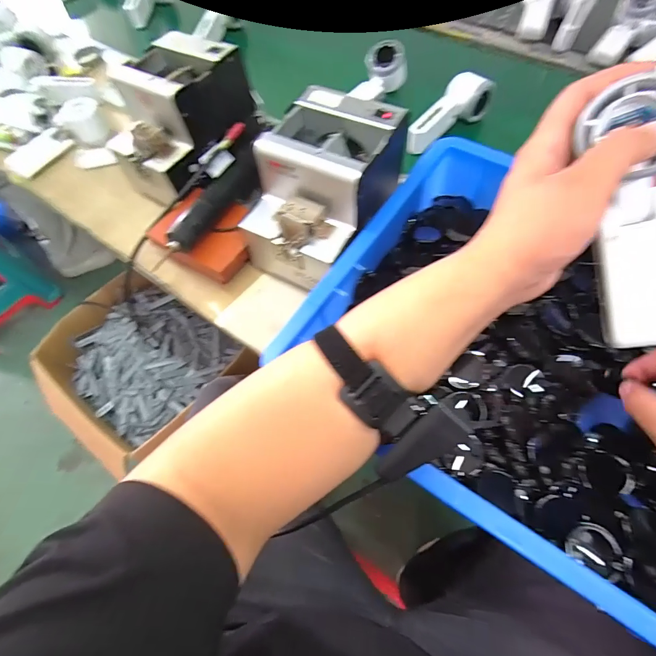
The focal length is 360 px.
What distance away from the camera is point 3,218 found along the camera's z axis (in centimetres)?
121.3

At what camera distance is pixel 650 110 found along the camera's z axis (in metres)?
0.212

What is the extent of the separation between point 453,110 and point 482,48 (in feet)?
0.854

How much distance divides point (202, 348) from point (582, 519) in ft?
2.578

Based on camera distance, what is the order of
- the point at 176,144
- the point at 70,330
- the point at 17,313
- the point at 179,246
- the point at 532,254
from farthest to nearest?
the point at 17,313
the point at 70,330
the point at 176,144
the point at 179,246
the point at 532,254

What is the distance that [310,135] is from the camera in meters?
0.433

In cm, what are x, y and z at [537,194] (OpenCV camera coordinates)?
(12.5, -8.0, 21.6)

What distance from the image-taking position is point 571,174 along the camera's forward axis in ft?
0.685

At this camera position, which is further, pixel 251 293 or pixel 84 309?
pixel 84 309

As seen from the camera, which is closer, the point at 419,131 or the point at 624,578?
the point at 624,578

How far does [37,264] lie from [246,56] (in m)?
1.014

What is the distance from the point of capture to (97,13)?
988 millimetres

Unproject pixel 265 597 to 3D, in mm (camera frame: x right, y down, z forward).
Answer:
(-61, 264, 354)

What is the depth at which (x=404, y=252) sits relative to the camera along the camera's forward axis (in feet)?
1.455

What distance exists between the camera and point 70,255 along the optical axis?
1299 mm

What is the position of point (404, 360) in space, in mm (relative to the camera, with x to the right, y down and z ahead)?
(49, 21, 230)

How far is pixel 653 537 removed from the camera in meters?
0.299

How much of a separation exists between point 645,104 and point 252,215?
1.119ft

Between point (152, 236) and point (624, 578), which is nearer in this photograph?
point (624, 578)

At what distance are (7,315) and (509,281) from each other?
153.6 cm

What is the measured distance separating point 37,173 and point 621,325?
0.799 m

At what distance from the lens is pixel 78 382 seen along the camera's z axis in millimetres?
831

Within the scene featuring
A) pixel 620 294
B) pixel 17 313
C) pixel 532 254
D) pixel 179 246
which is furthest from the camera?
pixel 17 313
